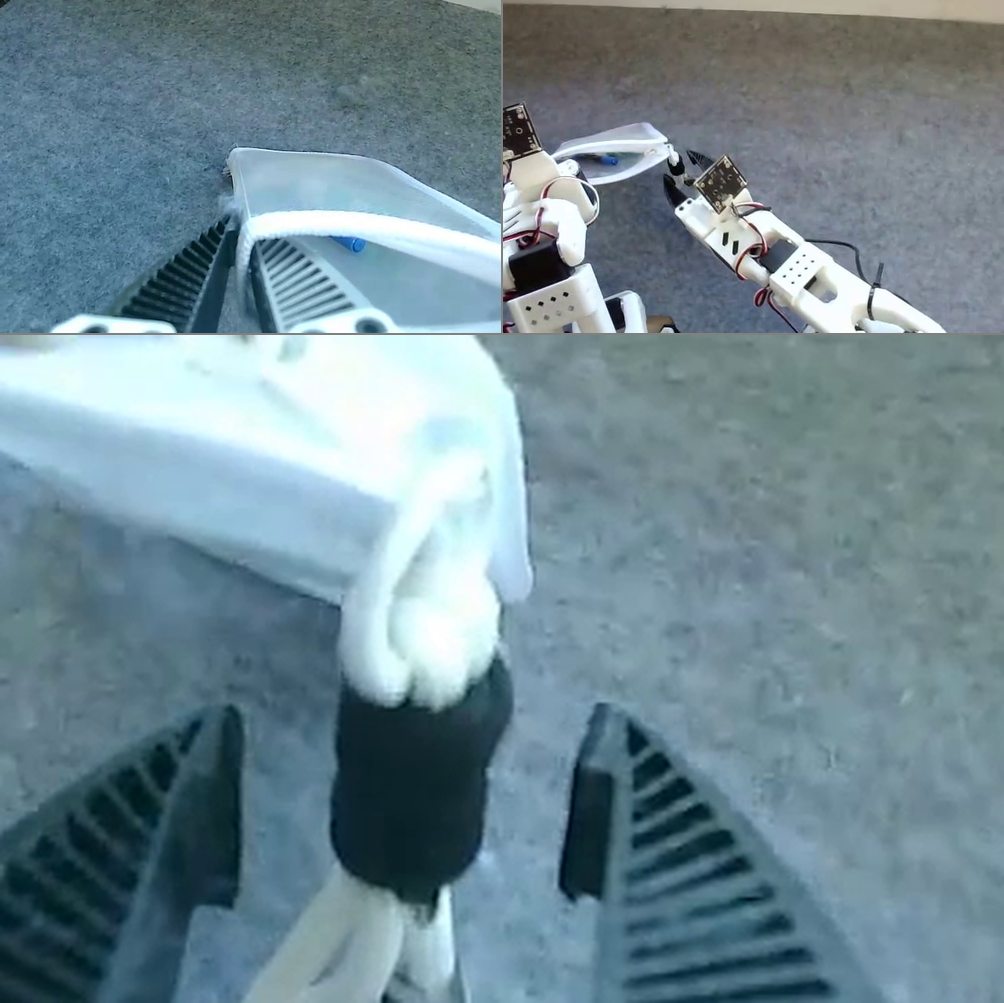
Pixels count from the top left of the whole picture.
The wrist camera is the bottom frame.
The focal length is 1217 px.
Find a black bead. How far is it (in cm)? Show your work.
Position in the image: (418, 780)
Endpoints: (335, 772), (489, 782)
Span in pixels = sqrt((489 - 335)^2 + (782 - 772)^2) = 154 px
Real span: about 1.6 cm
Distance = focal length * real span / span in pixels = 1217 * 1.6 / 154 = 12.6 cm
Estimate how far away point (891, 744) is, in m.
0.28
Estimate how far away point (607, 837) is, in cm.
11.7
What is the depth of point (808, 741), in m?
0.28
